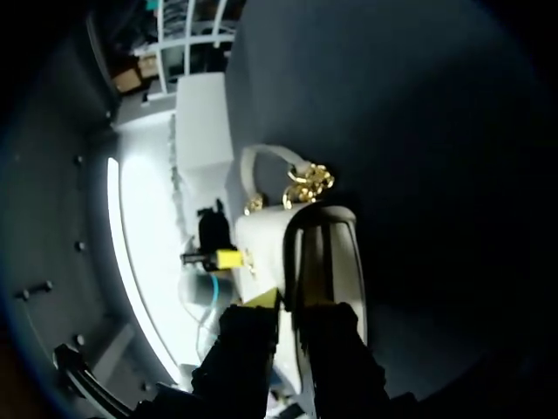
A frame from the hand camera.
Find the depth of the point at (207, 129). Answer: 40.1 cm
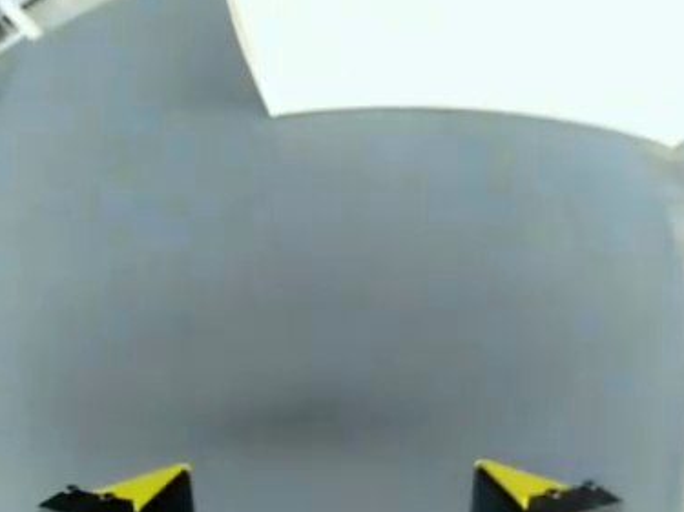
Find the depth of the point at (132, 463). Answer: 20.6 cm
